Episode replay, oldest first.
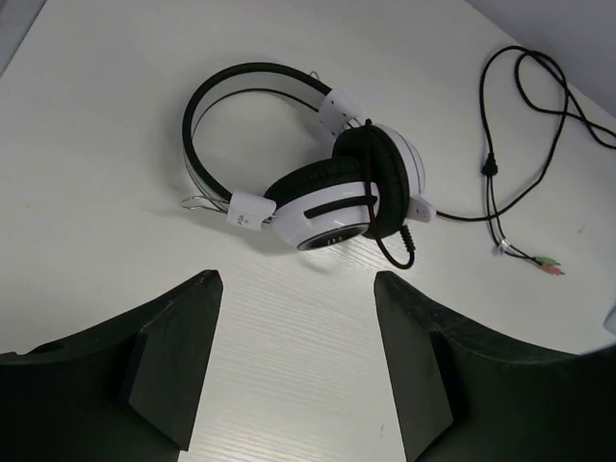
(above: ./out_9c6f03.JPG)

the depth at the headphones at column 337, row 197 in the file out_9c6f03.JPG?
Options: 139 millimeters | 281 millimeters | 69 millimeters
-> 281 millimeters
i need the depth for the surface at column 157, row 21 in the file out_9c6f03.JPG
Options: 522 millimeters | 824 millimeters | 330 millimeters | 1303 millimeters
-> 330 millimeters
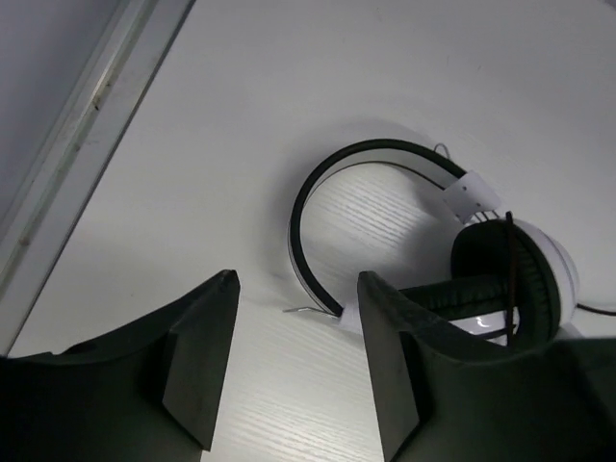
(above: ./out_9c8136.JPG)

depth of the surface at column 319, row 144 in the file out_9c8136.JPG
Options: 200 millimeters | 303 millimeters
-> 303 millimeters
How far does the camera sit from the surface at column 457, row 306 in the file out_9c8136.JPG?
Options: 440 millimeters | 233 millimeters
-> 233 millimeters
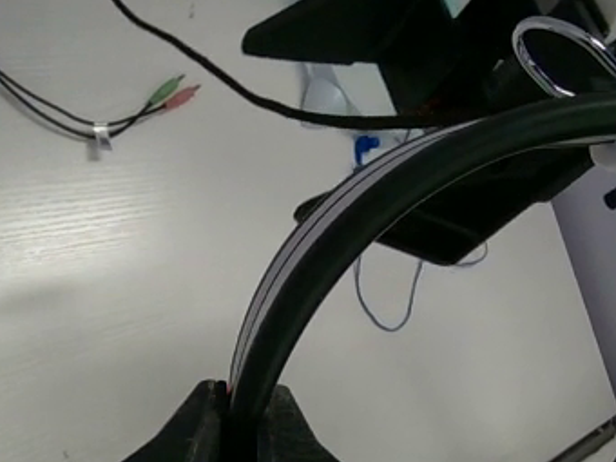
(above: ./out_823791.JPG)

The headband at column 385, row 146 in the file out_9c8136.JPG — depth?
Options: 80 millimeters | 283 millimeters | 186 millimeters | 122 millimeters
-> 283 millimeters
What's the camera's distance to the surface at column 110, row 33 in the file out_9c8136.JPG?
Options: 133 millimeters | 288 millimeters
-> 288 millimeters
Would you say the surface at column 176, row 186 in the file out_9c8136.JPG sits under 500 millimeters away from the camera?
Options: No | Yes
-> Yes
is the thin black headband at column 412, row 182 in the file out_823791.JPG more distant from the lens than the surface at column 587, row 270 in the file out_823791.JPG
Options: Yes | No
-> No
